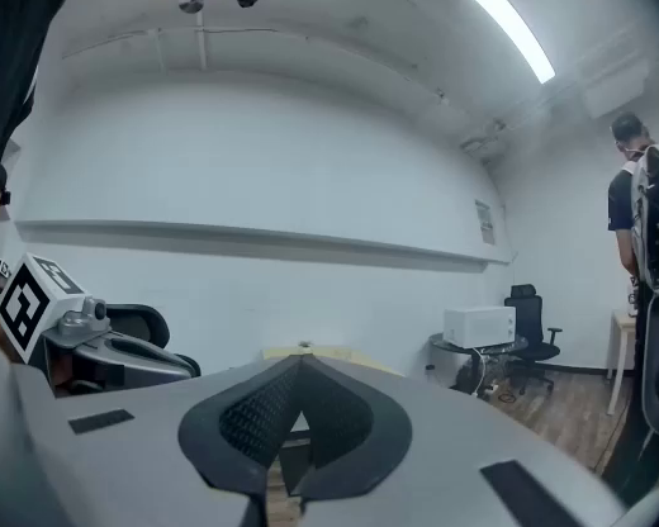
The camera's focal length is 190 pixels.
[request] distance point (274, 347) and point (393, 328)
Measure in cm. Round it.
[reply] 92 cm
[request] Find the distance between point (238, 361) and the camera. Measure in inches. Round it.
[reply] 41 in
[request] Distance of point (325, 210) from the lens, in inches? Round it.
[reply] 47 in
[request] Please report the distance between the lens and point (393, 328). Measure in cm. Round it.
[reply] 147 cm
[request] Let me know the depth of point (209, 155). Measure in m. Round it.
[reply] 0.96 m
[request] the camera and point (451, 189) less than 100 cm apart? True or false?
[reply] false
